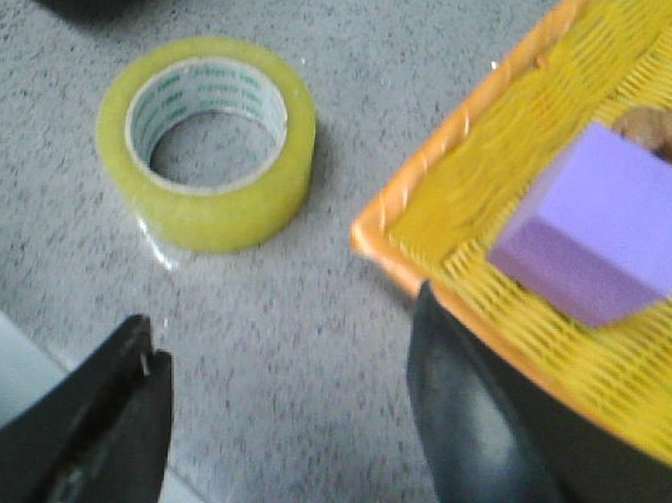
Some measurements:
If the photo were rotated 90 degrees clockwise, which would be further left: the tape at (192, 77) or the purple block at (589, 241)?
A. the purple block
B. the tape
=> A
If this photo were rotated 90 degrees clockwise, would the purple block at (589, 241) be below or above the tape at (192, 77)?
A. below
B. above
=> A
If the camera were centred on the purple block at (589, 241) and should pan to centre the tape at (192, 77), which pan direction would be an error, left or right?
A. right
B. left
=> A
